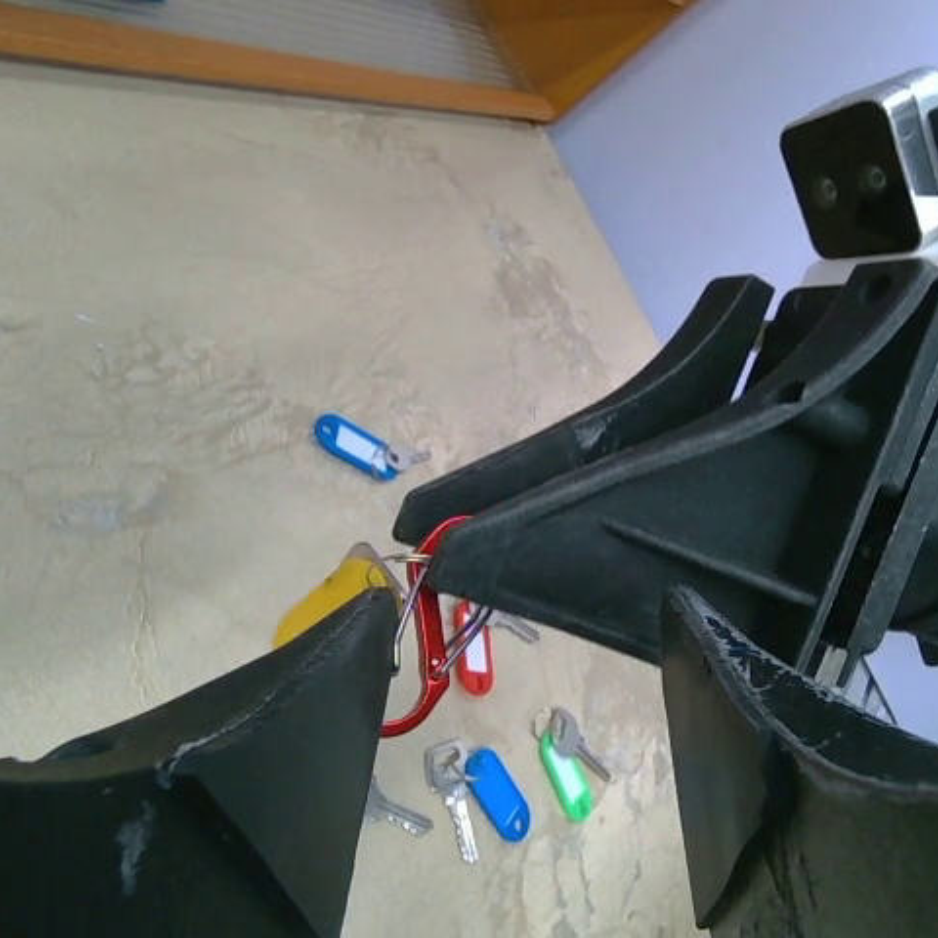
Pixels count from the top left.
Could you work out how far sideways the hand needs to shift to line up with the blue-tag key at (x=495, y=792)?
Looks like 1.0 inches left.
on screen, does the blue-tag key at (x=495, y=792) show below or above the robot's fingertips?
The blue-tag key at (x=495, y=792) appears below the robot's fingertips in the camera image.
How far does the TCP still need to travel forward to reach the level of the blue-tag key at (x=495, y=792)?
Close to 1.9 inches.
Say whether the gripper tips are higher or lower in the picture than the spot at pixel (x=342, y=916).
In the picture, the gripper tips appear higher than the spot at pixel (x=342, y=916).
